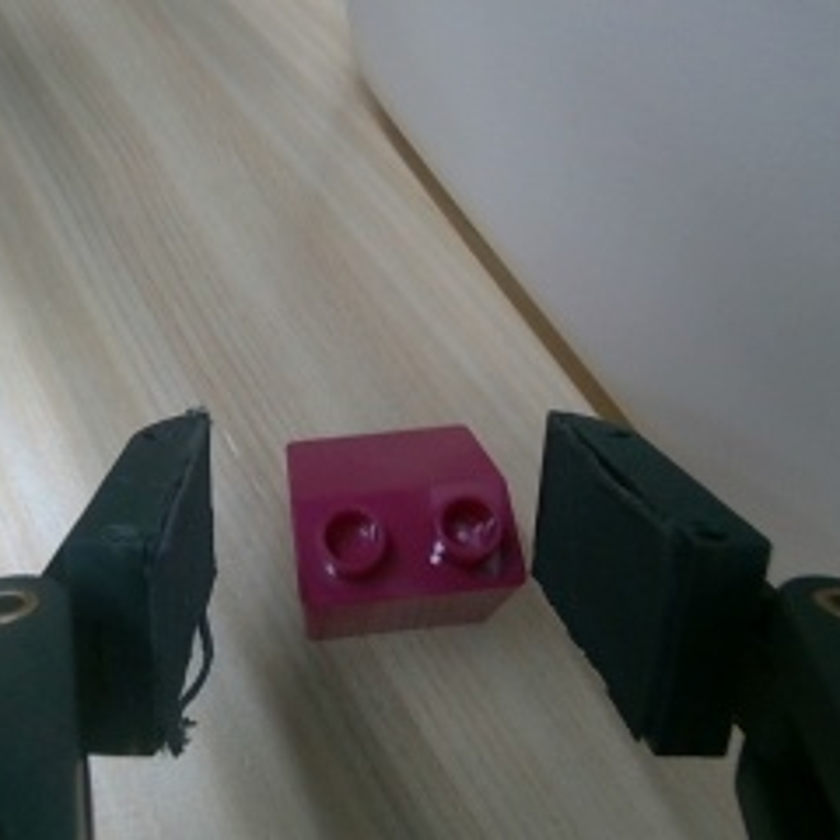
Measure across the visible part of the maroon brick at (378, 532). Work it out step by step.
Actual span: about 2.7 cm
Edges: (294, 541), (516, 519)
Span in the image = sqrt((516 - 294)^2 + (541 - 519)^2) = 223 px
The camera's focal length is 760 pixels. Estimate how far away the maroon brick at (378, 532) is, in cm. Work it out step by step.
Depth = focal length * actual span / span in the image = 760 * 2.7 / 223 = 9.2 cm
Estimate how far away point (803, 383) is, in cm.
9.7
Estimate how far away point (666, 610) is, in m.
0.071
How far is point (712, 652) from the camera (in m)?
0.071
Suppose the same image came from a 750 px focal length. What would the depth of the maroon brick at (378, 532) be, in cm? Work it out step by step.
Depth = focal length * actual span / span in the image = 750 * 2.7 / 223 = 9.1 cm
